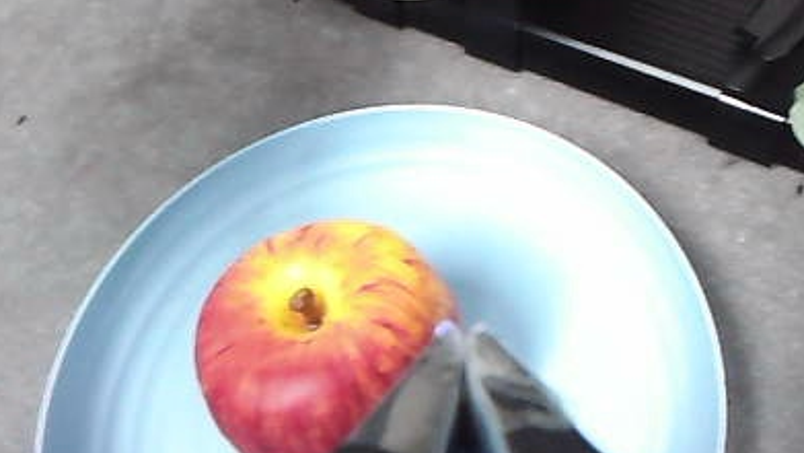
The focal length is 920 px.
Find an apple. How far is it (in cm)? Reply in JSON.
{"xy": [315, 349], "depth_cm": 22.5}
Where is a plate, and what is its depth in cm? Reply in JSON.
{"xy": [593, 283], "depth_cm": 29.7}
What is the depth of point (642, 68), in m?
0.32
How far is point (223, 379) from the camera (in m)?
0.23
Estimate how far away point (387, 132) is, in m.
0.32
